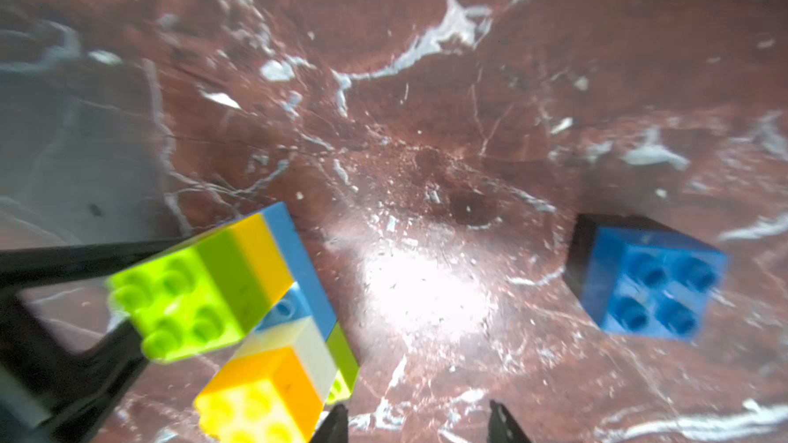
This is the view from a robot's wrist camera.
Treating the picture as a map oriented with north at the top, which is further south: the lime green brick near 192,298 or the yellow brick near 260,407?
the yellow brick
If someone looks at this photo as it is, which side, right or left, should they search for the lime green brick near 192,298?
left
